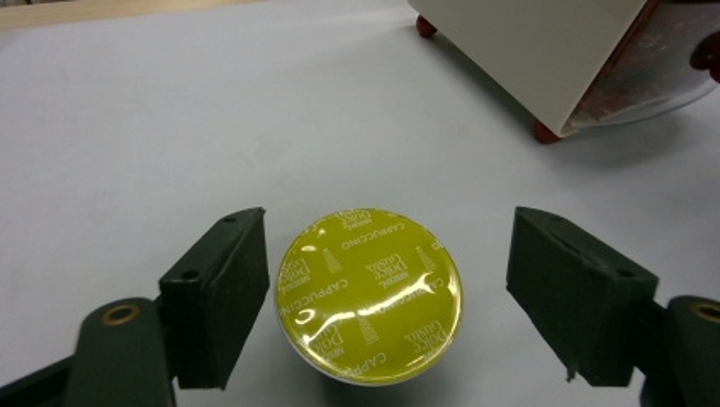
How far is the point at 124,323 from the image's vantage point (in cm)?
6.1

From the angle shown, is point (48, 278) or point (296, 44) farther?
point (296, 44)

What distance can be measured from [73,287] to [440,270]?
0.433 feet

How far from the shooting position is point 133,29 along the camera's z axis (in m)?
0.250

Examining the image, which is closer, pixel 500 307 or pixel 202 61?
pixel 500 307

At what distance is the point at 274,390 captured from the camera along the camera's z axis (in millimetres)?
118

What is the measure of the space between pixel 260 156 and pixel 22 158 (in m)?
0.109

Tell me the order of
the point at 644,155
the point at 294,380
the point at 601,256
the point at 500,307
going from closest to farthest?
the point at 601,256, the point at 294,380, the point at 500,307, the point at 644,155

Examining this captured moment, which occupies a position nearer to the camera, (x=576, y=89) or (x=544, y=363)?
(x=544, y=363)

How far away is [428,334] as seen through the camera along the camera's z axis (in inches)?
3.80

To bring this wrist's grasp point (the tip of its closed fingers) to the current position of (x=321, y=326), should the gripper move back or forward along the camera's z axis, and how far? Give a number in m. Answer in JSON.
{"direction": "back", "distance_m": 0.018}

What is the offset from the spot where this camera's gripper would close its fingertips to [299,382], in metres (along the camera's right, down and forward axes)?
(-0.029, 0.051, 0.007)

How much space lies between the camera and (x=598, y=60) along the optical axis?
5.96 inches

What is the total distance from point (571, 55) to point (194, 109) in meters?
0.189

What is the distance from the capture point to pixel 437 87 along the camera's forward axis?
0.757 ft

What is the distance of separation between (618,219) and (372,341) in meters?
0.147

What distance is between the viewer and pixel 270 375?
0.396 ft

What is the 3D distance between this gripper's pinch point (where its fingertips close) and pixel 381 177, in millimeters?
69

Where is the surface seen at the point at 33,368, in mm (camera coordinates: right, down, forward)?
(-104, 53, 117)

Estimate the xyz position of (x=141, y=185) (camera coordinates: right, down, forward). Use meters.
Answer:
(-0.099, -0.008, 0.166)

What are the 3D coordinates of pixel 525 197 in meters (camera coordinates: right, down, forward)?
(0.080, -0.003, 0.178)

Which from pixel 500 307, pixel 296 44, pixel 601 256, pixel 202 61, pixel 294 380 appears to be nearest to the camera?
pixel 601 256

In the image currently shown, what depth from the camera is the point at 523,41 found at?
0.182 meters

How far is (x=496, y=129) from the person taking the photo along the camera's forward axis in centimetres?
20.9

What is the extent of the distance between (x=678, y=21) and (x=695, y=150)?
0.343ft

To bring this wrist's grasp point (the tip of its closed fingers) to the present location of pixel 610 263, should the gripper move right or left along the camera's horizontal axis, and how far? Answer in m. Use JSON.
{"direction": "right", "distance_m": 0.037}

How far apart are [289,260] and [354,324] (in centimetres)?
2.6
